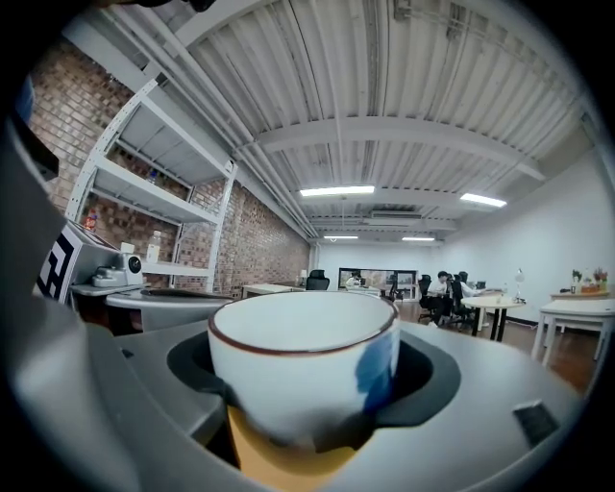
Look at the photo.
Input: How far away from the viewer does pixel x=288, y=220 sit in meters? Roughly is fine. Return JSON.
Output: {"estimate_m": 3.8}
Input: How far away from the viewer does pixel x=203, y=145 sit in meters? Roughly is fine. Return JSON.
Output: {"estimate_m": 1.3}
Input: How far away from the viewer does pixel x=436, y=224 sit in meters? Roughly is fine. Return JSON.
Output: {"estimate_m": 3.4}
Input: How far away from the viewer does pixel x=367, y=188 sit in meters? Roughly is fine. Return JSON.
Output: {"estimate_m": 1.9}
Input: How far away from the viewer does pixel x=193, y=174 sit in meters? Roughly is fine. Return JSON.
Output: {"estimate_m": 1.0}
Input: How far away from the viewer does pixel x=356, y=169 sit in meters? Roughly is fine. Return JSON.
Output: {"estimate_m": 2.3}
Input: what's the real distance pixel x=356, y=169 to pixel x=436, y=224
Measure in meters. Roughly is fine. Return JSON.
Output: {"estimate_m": 3.3}
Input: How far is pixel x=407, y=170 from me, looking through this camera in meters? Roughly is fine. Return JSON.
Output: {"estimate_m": 2.1}
